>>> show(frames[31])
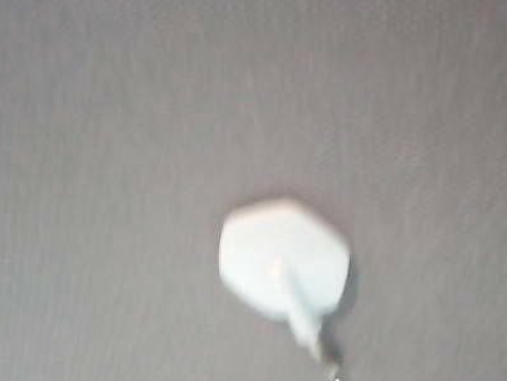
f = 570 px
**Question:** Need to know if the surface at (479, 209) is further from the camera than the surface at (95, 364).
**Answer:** Nope

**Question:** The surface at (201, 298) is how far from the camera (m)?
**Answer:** The surface at (201, 298) has a depth from the camera of 0.143 m.

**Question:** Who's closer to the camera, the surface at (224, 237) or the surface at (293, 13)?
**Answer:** In this photo, of the surface at (224, 237) and the surface at (293, 13), the one closer to the camera is the surface at (293, 13).

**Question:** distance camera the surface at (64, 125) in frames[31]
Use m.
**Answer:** Looking through the camera, the surface at (64, 125) in frames[31] is about 0.130 m away.

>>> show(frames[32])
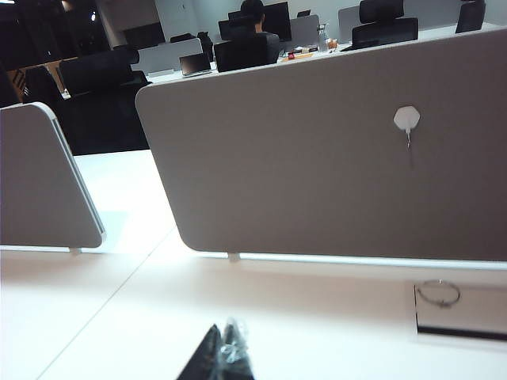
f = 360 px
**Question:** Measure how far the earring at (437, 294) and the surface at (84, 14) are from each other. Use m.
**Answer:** From the earring at (437, 294) to the surface at (84, 14) it is 5.832 m.

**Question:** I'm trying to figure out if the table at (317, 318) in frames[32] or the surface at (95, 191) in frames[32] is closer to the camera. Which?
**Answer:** From the camera's viewpoint, the closer of the table at (317, 318) in frames[32] and the surface at (95, 191) in frames[32] is the table at (317, 318) in frames[32].

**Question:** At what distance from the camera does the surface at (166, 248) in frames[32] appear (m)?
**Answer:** The surface at (166, 248) in frames[32] sits 0.787 m from the camera.

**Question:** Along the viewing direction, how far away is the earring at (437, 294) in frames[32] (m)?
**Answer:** Judging by eye, the earring at (437, 294) in frames[32] is 0.528 m from the camera.

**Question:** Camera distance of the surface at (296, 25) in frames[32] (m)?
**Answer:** The depth of the surface at (296, 25) in frames[32] is 3.842 m.

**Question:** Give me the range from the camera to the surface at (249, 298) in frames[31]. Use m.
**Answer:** Looking through the camera, the surface at (249, 298) in frames[31] is about 0.138 m away.

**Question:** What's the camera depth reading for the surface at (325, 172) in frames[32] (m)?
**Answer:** The distance between the lens and the surface at (325, 172) in frames[32] is 0.546 m.

